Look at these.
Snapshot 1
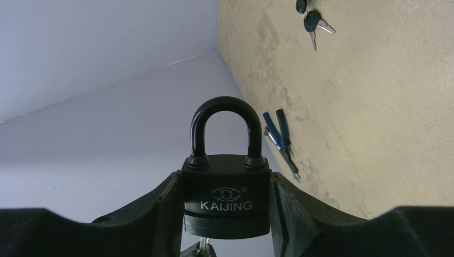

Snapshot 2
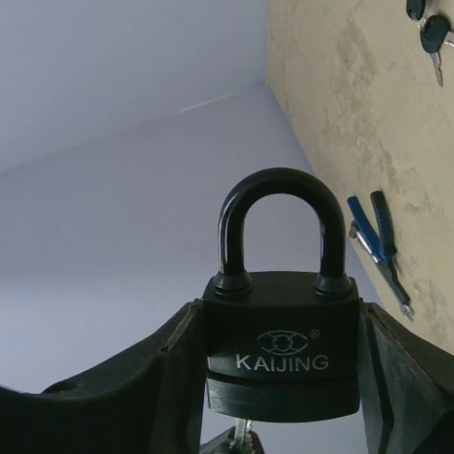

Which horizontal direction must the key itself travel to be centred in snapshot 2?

Left.

